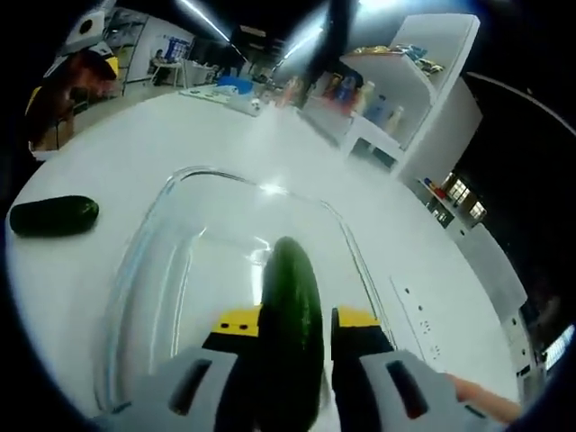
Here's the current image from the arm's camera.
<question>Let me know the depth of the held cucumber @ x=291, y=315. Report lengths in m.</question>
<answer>0.092 meters</answer>
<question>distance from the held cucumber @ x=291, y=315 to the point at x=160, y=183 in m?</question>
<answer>0.205 meters</answer>
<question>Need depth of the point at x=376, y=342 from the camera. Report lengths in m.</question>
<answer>0.065 meters</answer>
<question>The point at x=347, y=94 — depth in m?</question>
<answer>0.854 meters</answer>
